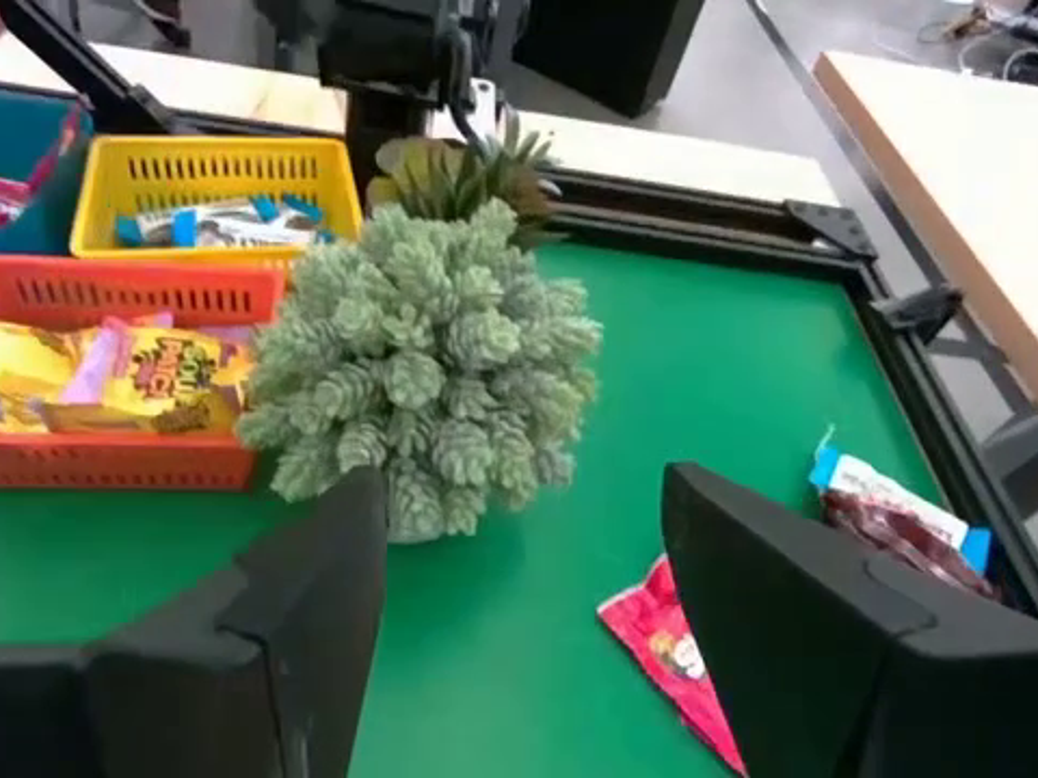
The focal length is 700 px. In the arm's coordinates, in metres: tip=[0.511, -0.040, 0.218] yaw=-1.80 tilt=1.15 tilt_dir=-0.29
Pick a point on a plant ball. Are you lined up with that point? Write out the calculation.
Plant ball: pixel (422, 355)
Spot straight below the gripper: below the picture
Offset right in the picture: about -0.010 m
Offset up in the picture: about 0.119 m
Picture right, in the arm's axes = (cos(yaw), sin(yaw)) = (cos(-1.80), sin(-1.80)) = (-0.227, -0.974)
Picture up, in the arm's axes = (-sin(yaw), cos(yaw)) = (0.974, -0.227)
Move = offset right * picture right + offset up * picture up = -0.010 * (-0.227, -0.974) + 0.119 * (0.974, -0.227) = (0.118, -0.017) m
New position = tip + move = (0.511, -0.040) + (0.118, -0.017) = (0.629, -0.057) m
Length of the move = sqrt(0.118^2 + (-0.017)^2) = 0.119 m
Lined up (within 0.02 m)? 0.119 >= 0.02, so no
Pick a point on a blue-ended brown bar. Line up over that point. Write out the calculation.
Blue-ended brown bar: pixel (900, 519)
Spot straight below the gripper: below the picture
Offset right in the picture: about 0.249 m
Offset up in the picture: about 0.140 m
Picture right, in the arm's axes = (cos(yaw), sin(yaw)) = (cos(-1.80), sin(-1.80)) = (-0.227, -0.974)
Picture up, in the arm's axes = (-sin(yaw), cos(yaw)) = (0.974, -0.227)
Move = offset right * picture right + offset up * picture up = 0.249 * (-0.227, -0.974) + 0.140 * (0.974, -0.227) = (0.080, -0.274) m
New position = tip + move = (0.511, -0.040) + (0.080, -0.274) = (0.591, -0.314) m
Length of the move = sqrt(0.080^2 + (-0.274)^2) = 0.285 m
Lined up before the move (within 0.02 m)? 0.285 >= 0.02, so no
